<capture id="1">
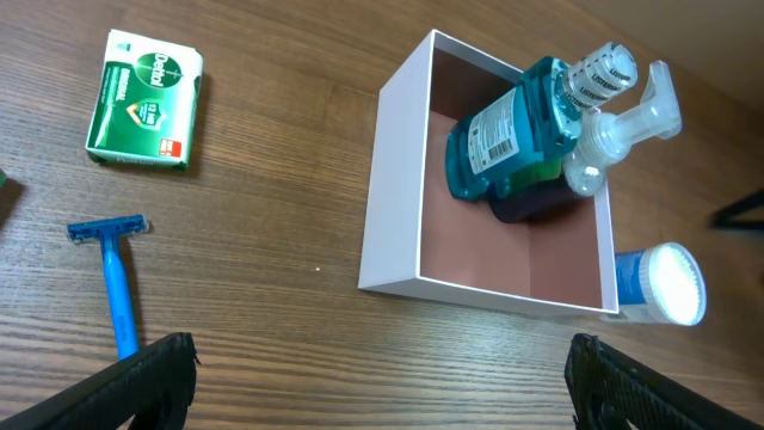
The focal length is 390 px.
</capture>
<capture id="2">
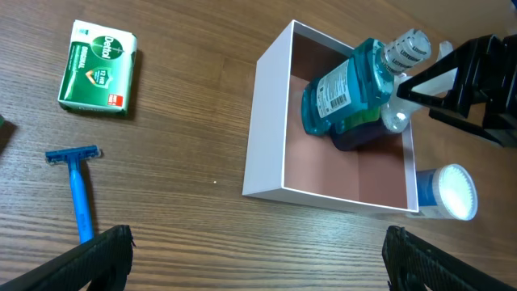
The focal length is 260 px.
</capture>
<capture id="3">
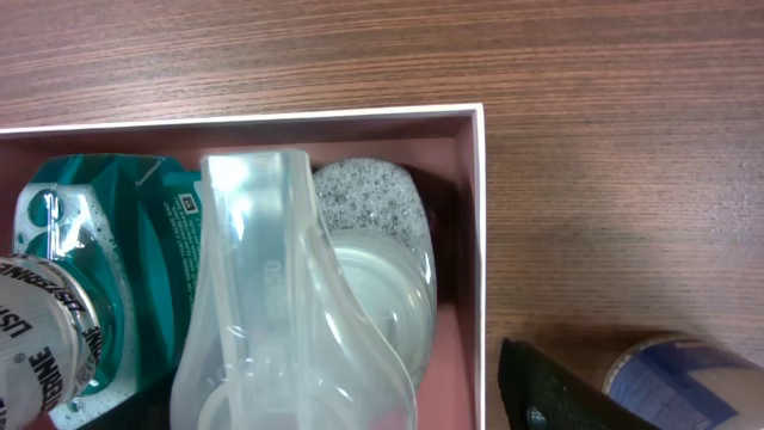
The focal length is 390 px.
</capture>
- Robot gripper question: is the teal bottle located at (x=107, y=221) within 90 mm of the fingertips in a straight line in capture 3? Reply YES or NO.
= YES.
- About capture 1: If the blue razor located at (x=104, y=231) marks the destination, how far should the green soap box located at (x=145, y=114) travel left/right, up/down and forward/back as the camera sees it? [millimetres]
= 17 left, 75 down, 12 back
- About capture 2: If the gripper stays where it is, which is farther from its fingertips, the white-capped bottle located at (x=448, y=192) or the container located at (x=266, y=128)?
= white-capped bottle
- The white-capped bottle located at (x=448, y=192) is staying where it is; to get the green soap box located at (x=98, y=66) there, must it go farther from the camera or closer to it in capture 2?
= farther
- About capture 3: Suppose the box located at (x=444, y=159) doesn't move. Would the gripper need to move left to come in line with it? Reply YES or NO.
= NO.
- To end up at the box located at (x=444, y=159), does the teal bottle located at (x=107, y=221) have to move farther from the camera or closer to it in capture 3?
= farther
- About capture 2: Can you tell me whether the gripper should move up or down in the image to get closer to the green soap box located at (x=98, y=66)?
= up
